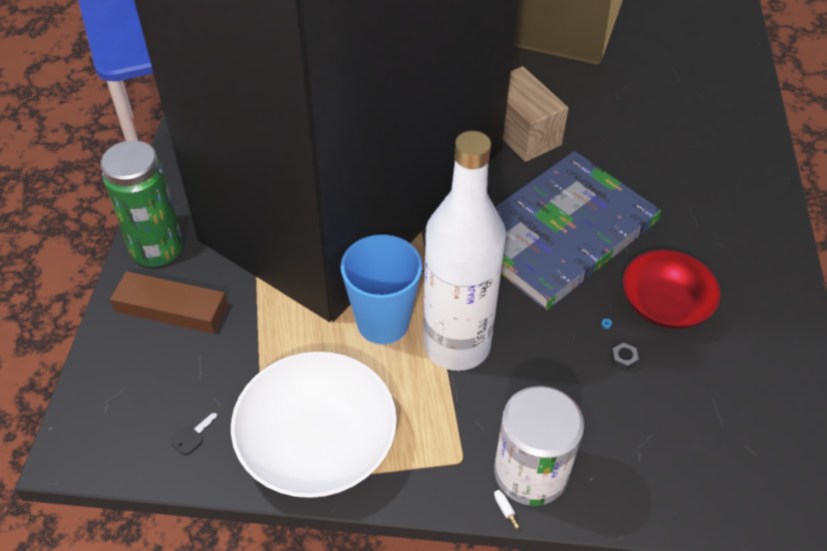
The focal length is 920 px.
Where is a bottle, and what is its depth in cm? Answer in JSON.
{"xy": [463, 263], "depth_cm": 85.9}
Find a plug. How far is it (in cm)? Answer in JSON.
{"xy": [506, 506], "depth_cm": 89.6}
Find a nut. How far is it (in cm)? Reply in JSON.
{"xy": [622, 362], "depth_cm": 99.7}
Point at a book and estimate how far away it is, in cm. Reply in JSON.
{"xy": [568, 227], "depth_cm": 111.0}
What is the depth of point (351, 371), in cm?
96.8
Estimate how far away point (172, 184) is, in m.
1.175
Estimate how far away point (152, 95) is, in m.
2.648
